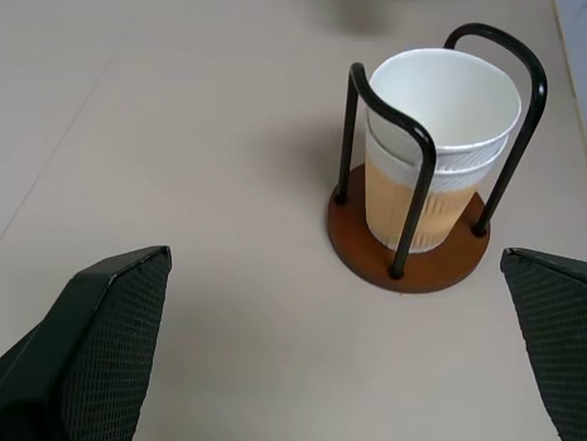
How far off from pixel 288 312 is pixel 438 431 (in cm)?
10.2

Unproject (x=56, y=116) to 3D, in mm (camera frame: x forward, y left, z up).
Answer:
(386, 186, 82)

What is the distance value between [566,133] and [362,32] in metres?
0.182

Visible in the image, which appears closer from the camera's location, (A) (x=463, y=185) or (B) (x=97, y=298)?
(B) (x=97, y=298)

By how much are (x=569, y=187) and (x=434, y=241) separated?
121mm

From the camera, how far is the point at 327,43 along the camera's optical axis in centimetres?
42.2

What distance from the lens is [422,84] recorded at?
0.855 feet

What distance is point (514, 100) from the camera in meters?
0.232

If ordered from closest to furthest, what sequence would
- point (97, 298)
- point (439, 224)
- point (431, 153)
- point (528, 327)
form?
point (97, 298) < point (528, 327) < point (431, 153) < point (439, 224)

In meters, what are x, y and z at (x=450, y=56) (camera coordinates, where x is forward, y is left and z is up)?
(0.251, -0.078, 0.083)

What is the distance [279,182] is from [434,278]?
12.2 centimetres

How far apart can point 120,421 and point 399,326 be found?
23.2 centimetres

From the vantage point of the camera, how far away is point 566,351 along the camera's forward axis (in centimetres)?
8.2

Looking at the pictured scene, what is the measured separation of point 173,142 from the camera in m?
0.368

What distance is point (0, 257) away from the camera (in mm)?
317

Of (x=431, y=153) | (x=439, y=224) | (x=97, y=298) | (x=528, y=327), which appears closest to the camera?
(x=97, y=298)

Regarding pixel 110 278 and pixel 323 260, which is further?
pixel 323 260

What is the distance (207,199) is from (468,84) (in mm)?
178

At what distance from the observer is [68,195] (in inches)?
13.54

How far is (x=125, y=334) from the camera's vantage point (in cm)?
7.8

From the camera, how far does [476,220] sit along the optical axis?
312mm

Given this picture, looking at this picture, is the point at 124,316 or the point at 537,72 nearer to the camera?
the point at 124,316

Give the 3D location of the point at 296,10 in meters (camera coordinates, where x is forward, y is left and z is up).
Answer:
(0.448, -0.002, 0.189)
